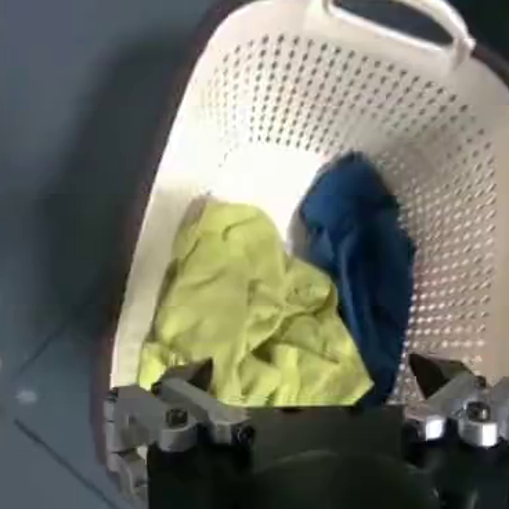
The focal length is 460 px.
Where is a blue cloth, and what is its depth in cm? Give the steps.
Location: (364, 262)
Edges: (326, 167), (402, 355)
Apparent span = sqrt((402 - 326)**2 + (355 - 167)**2) = 203 px
Actual span ~ 25.4 cm
Distance from the camera = focal length * actual span / apparent span = 460 * 25.4 / 203 = 57.6 cm
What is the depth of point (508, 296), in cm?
38.4
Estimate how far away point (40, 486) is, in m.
0.48
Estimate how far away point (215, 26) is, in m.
0.37
